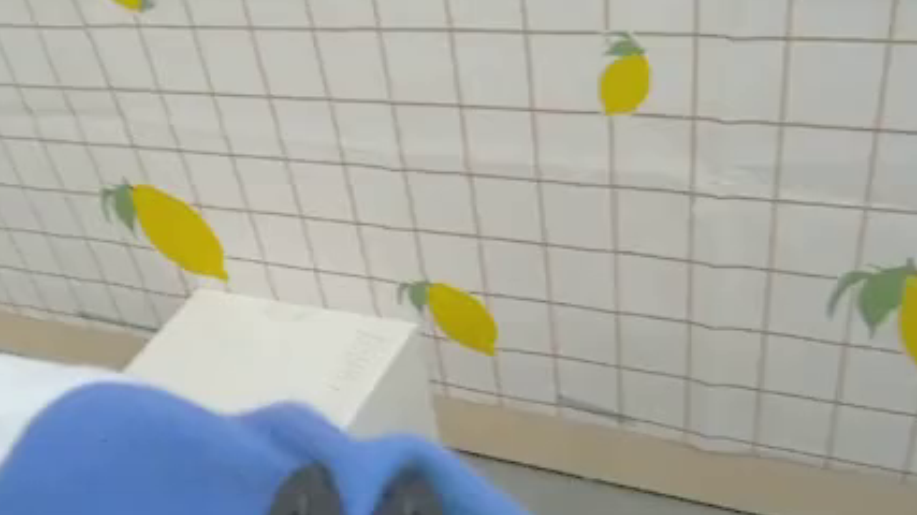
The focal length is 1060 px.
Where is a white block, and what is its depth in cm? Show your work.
Position in the image: (250, 350)
Endpoints: (152, 341), (427, 385)
Apparent size = √((427 − 152)² + (385 − 341)²) = 278 px
Physical size ≈ 23.9 cm
Depth = focal length × physical size / apparent size = 1060 × 23.9 / 278 = 91.1 cm
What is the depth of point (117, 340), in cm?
107.4
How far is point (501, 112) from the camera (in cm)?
67.9
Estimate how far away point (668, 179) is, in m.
0.653
